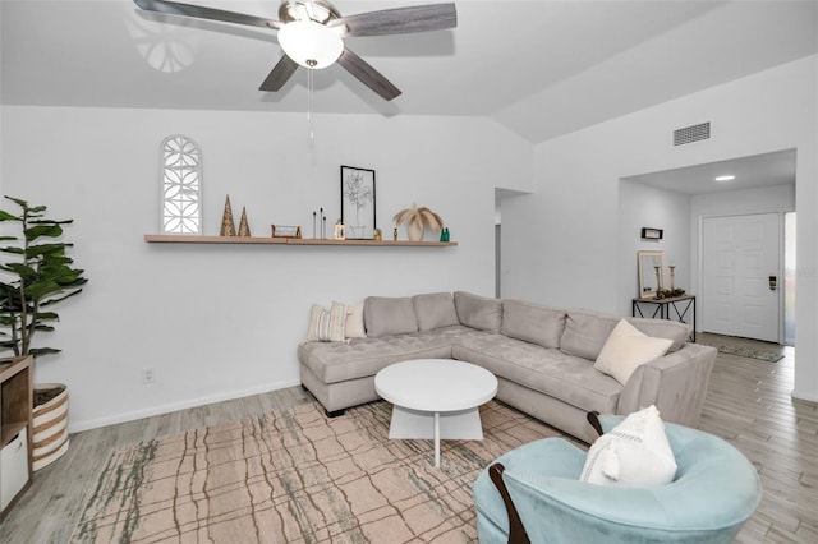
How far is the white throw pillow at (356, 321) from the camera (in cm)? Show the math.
Edge pixels: (352, 305), (356, 338)
Actual size ≈ 32.8 cm
Size in pixels = √((356 - 352)² + (338 - 305)²) = 33 px
Focal length ≈ 350 px
Distance = focal length · actual size / size in pixels = 350 · 32.8 / 33 = 347.9 cm
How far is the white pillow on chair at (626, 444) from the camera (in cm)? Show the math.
Edge pixels: (582, 468), (677, 468)
Actual size ≈ 28.5 cm
Size in pixels = 677 - 582 = 95 px
Distance = focal length · actual size / size in pixels = 350 · 28.5 / 95 = 105.0 cm
